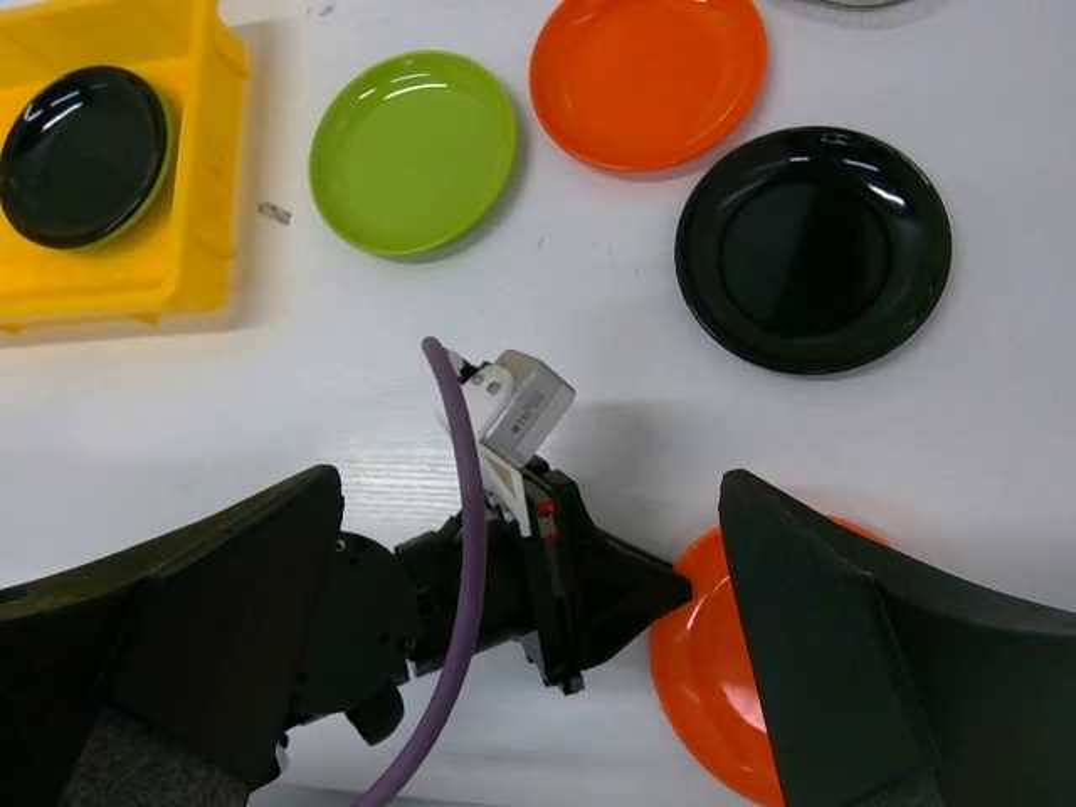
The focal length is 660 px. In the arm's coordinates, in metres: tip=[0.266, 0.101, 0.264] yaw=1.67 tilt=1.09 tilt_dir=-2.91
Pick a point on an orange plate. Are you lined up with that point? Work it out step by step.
Orange plate: pixel (641, 83)
Going straight down, the gripper lands at: (650, 515)
Error right in the picture ≈ 0.004 m
Error up in the picture ≈ 0.280 m
Picture right, in the arm's axes = (cos(yaw), sin(yaw)) = (cos(1.67), sin(1.67)) = (-0.099, 0.995)
Picture up, in the arm's axes = (-sin(yaw), cos(yaw)) = (-0.995, -0.099)
Move = error right × picture right + error up × picture up = 0.004 × (-0.099, 0.995) + 0.280 × (-0.995, -0.099) = (-0.279, -0.024) m
Target = tip + move = (0.266, 0.101) + (-0.279, -0.024) = (-0.013, 0.077) m
Length of the move = √((-0.279)² + (-0.024)²) = 0.280 m
Lined up (within 0.02 m)? 0.280 ≥ 0.02, so no
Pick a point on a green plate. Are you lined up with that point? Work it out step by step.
Green plate: pixel (412, 155)
Going straight down, the gripper lands at: (650, 515)
Error right in the picture ≈ -0.156 m
Error up in the picture ≈ 0.248 m
Picture right, in the arm's axes = (cos(yaw), sin(yaw)) = (cos(1.67), sin(1.67)) = (-0.099, 0.995)
Picture up, in the arm's axes = (-sin(yaw), cos(yaw)) = (-0.995, -0.099)
Move = error right × picture right + error up × picture up = -0.156 × (-0.099, 0.995) + 0.248 × (-0.995, -0.099) = (-0.231, -0.180) m
Target = tip + move = (0.266, 0.101) + (-0.231, -0.180) = (0.035, -0.079) m
Length of the move = √((-0.231)² + (-0.180)²) = 0.293 m
Lined up (within 0.02 m)? 0.293 ≥ 0.02, so no
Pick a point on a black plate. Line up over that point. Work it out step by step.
Black plate: pixel (816, 236)
Going straight down, the gripper lands at: (650, 515)
Error right in the picture ≈ 0.103 m
Error up in the picture ≈ 0.161 m
Picture right, in the arm's axes = (cos(yaw), sin(yaw)) = (cos(1.67), sin(1.67)) = (-0.099, 0.995)
Picture up, in the arm's axes = (-sin(yaw), cos(yaw)) = (-0.995, -0.099)
Move = error right × picture right + error up × picture up = 0.103 × (-0.099, 0.995) + 0.161 × (-0.995, -0.099) = (-0.170, 0.087) m
Target = tip + move = (0.266, 0.101) + (-0.170, 0.087) = (0.096, 0.188) m
Length of the move = √((-0.170)² + 0.087²) = 0.191 m
Lined up before the move (within 0.02 m)? 0.191 ≥ 0.02, so no
